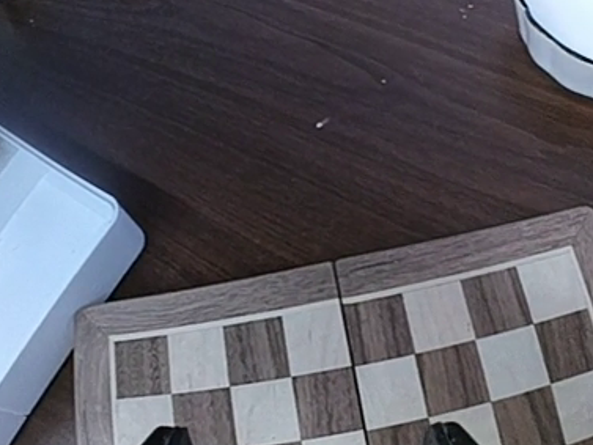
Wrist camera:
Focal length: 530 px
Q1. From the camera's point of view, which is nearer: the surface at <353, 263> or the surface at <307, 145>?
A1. surface at <353, 263>

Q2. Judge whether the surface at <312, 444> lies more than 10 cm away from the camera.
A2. yes

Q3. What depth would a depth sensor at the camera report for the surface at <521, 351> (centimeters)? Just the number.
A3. 23.1

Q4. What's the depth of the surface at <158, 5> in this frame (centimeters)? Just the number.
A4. 41.1

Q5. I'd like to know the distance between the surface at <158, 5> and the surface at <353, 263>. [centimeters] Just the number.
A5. 28.9

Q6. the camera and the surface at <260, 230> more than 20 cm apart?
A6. yes

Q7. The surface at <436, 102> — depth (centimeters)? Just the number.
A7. 32.7

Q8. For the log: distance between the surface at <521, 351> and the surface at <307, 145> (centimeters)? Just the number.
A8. 17.6

